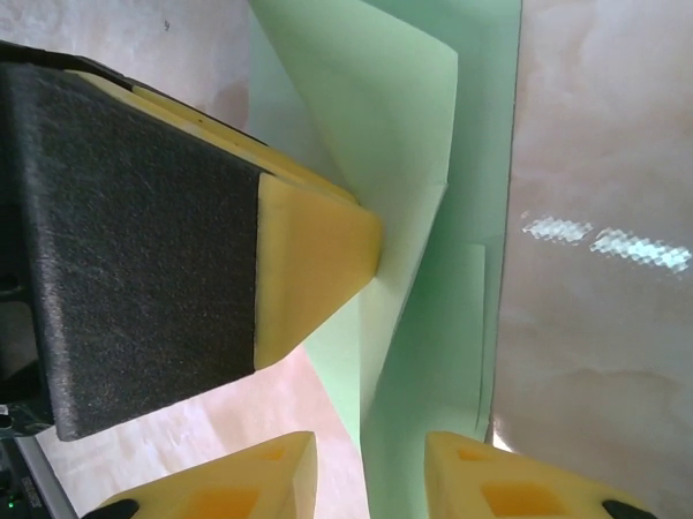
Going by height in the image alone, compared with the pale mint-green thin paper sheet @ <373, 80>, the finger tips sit lower.
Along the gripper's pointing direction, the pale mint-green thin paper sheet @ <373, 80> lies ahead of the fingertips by 2.3 inches.
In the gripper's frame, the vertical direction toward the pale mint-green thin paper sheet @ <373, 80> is up.
